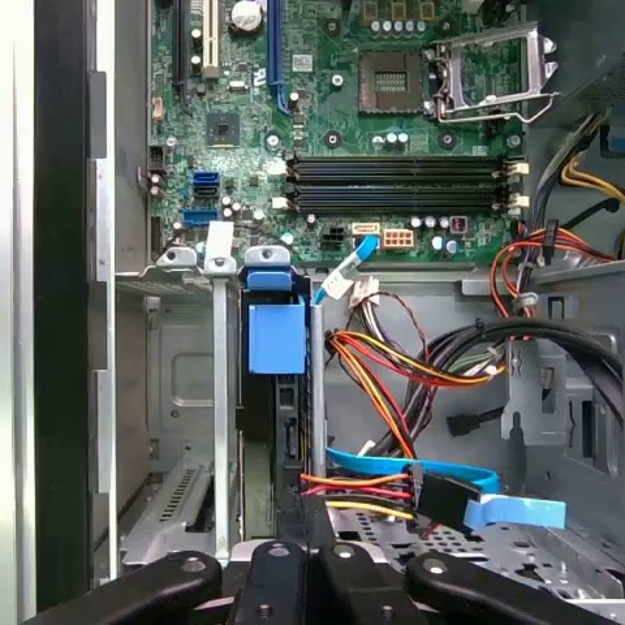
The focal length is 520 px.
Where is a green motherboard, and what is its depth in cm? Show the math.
Location: (236, 124)
Opposite edges: (151, 132), (522, 132)
Span in the image = 522 − 151 = 371 px
True span ≈ 24.4 cm
Distance from the camera = focal length × true span ÷ span in the image = 520 × 24.4 ÷ 371 = 34.2 cm
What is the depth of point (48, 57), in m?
0.18
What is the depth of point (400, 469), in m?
0.24
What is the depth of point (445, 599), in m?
0.10
